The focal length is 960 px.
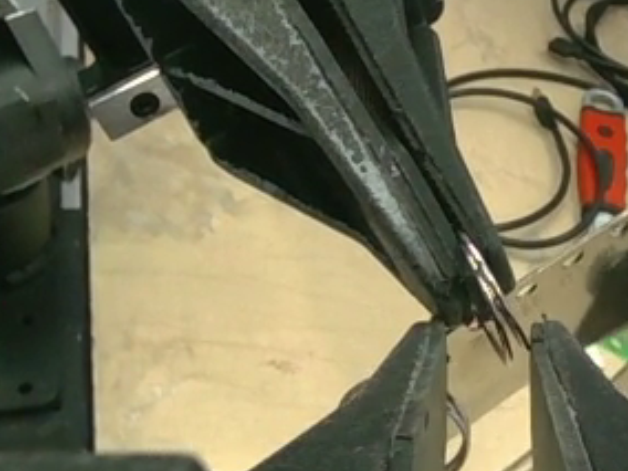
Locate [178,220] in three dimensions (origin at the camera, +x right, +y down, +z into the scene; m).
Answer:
(-0.076, -0.010, 0.589)

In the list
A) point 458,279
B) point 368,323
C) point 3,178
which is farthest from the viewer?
point 368,323

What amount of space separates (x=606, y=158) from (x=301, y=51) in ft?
1.721

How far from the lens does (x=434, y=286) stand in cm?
14.8

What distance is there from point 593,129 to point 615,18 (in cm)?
17.0

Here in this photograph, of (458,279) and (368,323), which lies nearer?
(458,279)

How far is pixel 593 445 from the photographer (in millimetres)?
88

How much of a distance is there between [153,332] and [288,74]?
40.2 centimetres

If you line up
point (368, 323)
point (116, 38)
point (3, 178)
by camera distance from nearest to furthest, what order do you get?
point (116, 38) < point (3, 178) < point (368, 323)

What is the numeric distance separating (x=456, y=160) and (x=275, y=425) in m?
0.374

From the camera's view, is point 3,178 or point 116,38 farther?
point 3,178

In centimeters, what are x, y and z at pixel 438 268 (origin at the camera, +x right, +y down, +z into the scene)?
(1.9, 0.5, 14.8)

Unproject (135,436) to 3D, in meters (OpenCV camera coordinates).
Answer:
(-0.082, 0.095, 0.498)

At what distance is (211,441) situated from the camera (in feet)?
1.634

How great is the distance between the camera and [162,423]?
0.503 m

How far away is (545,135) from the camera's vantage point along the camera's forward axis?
667 mm

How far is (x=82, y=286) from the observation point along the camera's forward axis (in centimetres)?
54.5

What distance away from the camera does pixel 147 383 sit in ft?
1.698

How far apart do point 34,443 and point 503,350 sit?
0.372m

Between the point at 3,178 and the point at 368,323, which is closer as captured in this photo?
the point at 3,178

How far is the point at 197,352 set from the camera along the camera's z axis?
0.531 meters

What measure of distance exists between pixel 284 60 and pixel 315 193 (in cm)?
3.8

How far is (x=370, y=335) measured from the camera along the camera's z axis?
54.6 cm
